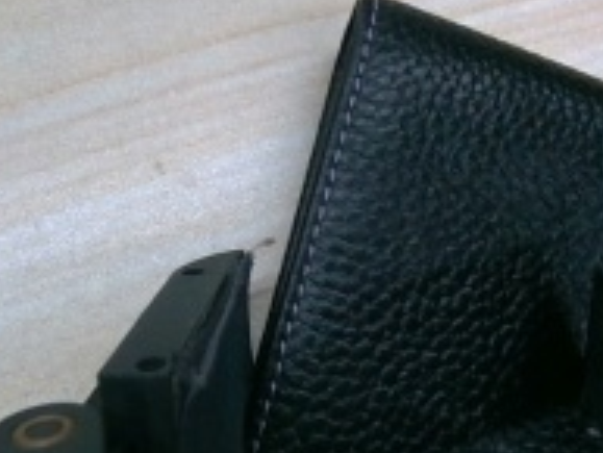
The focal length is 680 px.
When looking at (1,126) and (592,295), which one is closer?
(592,295)

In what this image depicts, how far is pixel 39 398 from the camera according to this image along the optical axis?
0.362 ft

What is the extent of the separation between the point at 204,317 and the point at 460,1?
0.091m

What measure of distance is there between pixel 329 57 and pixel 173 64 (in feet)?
0.094

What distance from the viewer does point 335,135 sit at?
0.318 ft

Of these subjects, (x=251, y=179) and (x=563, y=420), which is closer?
(x=563, y=420)

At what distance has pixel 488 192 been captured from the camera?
0.364 ft

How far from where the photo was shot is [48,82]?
0.396 feet

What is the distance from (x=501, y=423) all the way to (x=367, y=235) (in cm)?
3.3

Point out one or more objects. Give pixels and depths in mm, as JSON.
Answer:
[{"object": "wallet", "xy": [517, 235], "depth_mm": 100}]

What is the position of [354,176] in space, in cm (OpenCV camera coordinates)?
(0.8, -0.7, 9.6)

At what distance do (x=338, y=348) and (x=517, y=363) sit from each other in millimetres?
27

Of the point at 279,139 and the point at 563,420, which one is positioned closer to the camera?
the point at 563,420

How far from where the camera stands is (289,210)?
12.3cm

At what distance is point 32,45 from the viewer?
12.2 cm

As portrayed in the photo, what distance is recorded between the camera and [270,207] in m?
0.122

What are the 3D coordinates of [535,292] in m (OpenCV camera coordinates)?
(0.033, 0.009, 0.093)

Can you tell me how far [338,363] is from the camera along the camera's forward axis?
0.104 meters
